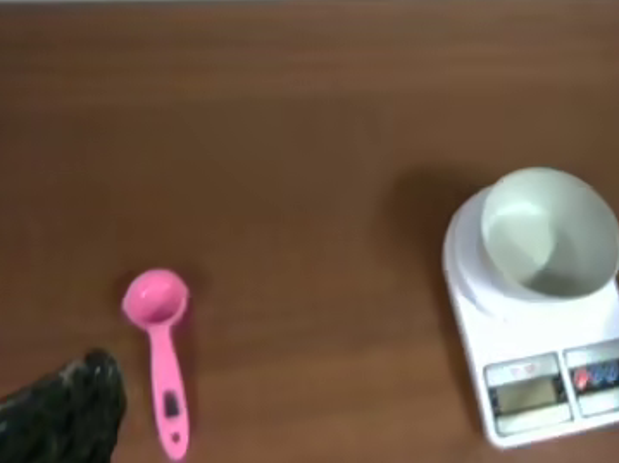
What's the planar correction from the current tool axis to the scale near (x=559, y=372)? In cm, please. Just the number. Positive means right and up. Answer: [13.8, -26.6]
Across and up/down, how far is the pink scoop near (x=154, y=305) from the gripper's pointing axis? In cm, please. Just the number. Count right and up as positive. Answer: [-19.7, -21.0]
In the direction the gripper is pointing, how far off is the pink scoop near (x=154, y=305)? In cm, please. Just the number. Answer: 29.9
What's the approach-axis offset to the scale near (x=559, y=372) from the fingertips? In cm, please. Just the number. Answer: 28.3
